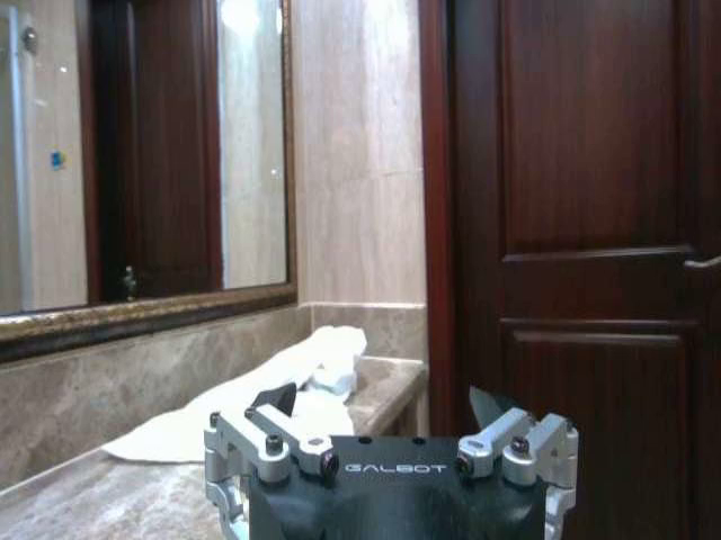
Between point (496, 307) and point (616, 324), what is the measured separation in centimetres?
30.2

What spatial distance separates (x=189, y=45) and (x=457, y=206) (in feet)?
3.97

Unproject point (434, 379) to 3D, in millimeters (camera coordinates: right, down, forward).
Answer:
(194, 224, 1031)

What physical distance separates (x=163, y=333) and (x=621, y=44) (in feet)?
3.92

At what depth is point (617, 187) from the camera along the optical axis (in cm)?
95.0

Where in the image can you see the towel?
(231, 403)

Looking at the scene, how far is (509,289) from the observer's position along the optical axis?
1062 millimetres

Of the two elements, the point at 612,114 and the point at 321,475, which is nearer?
the point at 321,475

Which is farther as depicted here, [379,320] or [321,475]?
[379,320]

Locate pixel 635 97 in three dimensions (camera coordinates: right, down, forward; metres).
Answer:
(0.689, -0.336, 0.929)

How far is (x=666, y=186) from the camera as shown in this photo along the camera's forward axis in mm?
908

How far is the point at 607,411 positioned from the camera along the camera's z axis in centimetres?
97.5

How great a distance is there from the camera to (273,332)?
3.286 feet

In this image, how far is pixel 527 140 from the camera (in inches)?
40.71

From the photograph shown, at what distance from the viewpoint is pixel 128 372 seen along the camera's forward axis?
0.64 meters

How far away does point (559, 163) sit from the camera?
39.49 inches

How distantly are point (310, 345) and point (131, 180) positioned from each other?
4.382 feet

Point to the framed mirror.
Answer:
[135, 158]

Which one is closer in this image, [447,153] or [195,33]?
[447,153]
